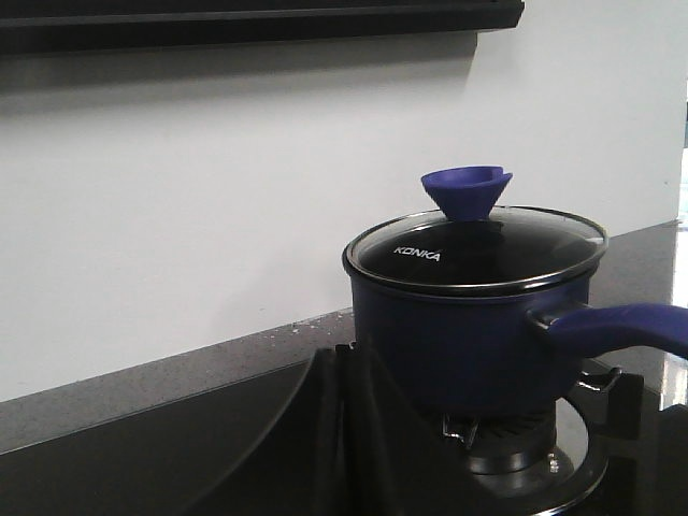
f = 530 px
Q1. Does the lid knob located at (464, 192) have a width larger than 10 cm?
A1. No.

